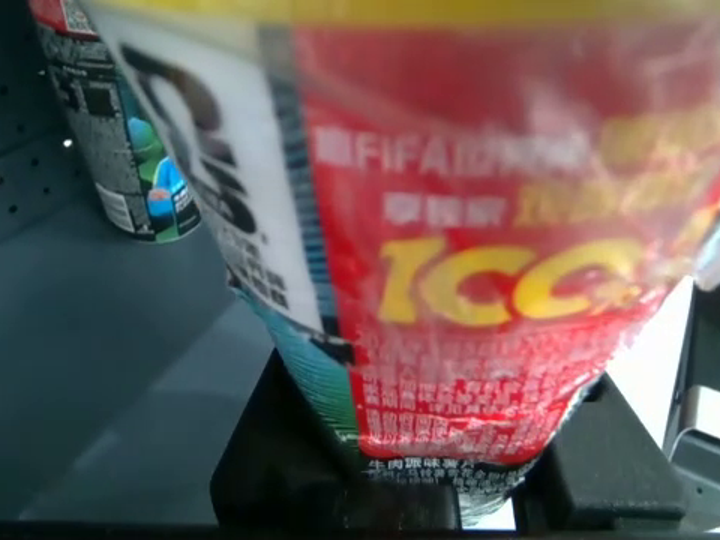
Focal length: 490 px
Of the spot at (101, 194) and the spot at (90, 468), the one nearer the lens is the spot at (90, 468).
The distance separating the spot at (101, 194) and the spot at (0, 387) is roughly 128 mm.
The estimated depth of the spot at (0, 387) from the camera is 255 mm.
